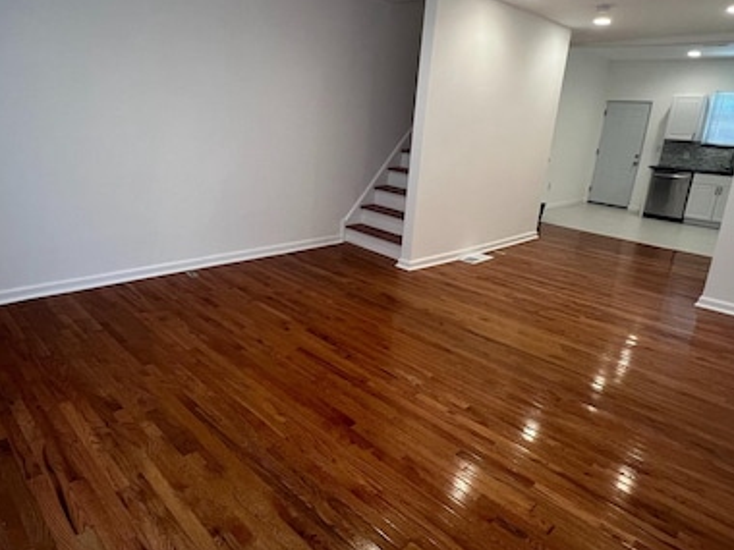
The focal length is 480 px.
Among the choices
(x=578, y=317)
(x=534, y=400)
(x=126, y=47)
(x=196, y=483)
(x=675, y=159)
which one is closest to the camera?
(x=196, y=483)

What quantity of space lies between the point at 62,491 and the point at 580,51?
883 cm

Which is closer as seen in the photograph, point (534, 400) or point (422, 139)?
point (534, 400)

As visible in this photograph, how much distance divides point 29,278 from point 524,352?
339cm

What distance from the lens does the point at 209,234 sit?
4.17 metres

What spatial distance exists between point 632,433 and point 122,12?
399cm

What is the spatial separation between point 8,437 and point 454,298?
309 centimetres

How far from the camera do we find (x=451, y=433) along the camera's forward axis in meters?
2.35

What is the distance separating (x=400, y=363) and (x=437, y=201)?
7.31 feet

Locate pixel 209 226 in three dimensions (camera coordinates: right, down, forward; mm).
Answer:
(-1406, -442, 4145)

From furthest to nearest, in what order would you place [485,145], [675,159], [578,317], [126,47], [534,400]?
[675,159], [485,145], [578,317], [126,47], [534,400]

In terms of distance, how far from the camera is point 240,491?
1.87 meters

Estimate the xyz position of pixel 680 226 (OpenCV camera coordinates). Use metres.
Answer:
(5.03, -0.83, 8.17)

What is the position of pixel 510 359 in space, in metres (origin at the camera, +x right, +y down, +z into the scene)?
(0.87, 0.51, 3.11)

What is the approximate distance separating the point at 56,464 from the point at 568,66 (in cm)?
870

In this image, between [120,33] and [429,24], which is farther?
[429,24]

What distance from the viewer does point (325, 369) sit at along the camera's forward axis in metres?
2.78

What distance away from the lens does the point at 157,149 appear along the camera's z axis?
357 centimetres

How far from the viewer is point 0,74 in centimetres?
272

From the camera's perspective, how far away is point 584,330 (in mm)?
3658

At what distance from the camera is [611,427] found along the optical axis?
2531 mm

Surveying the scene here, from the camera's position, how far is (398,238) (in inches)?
196

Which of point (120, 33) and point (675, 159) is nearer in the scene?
point (120, 33)
